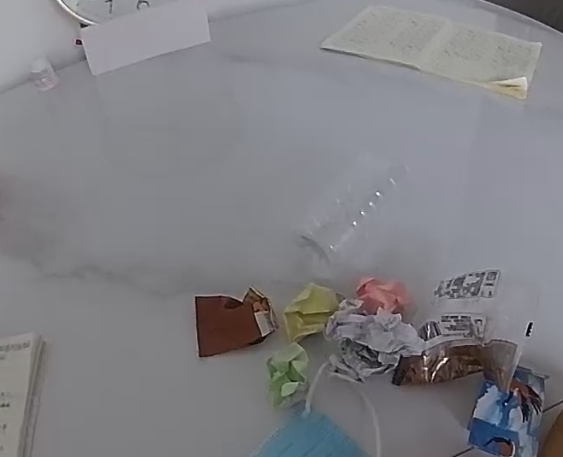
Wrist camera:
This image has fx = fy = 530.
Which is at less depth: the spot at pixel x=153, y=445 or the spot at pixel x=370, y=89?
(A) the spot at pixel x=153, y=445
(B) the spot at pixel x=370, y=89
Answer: A
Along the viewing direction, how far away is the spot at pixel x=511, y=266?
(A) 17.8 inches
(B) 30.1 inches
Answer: A
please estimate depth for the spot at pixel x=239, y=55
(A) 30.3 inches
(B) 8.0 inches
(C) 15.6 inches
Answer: A
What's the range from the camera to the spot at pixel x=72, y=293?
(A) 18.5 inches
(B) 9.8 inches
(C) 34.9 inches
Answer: A
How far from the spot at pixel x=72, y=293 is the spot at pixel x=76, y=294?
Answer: 0.2 inches
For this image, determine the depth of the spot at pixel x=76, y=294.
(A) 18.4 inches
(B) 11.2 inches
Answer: A
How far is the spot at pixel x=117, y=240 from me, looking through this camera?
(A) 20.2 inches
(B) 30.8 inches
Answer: A
